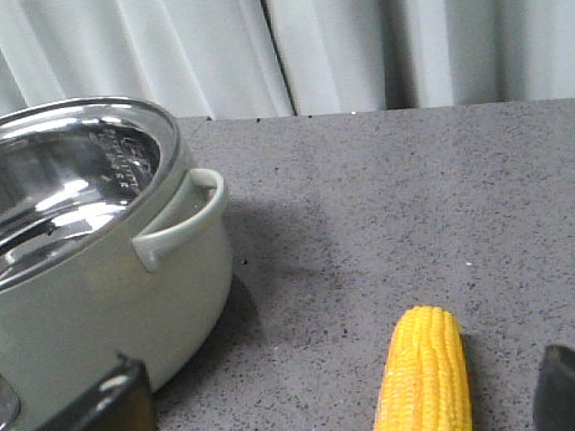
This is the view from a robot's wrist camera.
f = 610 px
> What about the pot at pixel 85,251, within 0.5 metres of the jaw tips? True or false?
true
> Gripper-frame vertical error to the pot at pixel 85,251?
down by 0.052 metres
